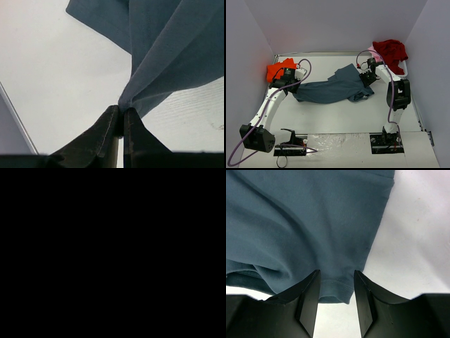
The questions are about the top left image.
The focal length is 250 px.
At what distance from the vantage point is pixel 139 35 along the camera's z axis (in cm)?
26.3

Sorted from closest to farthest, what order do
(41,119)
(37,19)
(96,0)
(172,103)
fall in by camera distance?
(96,0) → (172,103) → (37,19) → (41,119)

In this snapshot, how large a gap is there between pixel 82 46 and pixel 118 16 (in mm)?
71

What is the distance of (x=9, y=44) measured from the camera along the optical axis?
37.0 centimetres

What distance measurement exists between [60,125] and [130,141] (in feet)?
1.014

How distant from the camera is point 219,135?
0.984 ft

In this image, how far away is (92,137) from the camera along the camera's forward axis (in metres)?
0.096

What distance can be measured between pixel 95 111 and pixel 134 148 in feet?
0.894

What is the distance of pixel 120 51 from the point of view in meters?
0.312

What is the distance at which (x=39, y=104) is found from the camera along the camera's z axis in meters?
0.385

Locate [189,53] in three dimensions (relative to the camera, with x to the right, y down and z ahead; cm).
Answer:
(7.8, -3.0, 24.3)

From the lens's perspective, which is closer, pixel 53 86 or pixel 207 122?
pixel 207 122

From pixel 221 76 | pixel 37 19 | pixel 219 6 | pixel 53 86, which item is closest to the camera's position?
pixel 219 6

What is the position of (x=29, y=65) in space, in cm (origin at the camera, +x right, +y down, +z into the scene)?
(-11.9, -2.6, 37.0)

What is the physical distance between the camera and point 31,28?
34.8cm

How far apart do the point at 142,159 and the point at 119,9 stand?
0.260m

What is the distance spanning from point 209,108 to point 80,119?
18.1 centimetres

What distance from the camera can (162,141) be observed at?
0.330m

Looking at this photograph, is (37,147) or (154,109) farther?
(37,147)

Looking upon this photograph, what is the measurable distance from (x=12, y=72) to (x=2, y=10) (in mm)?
89

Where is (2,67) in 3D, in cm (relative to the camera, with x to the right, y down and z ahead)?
(-16.5, -2.6, 38.8)

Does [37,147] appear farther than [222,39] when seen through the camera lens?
Yes

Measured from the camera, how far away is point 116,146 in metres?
0.088
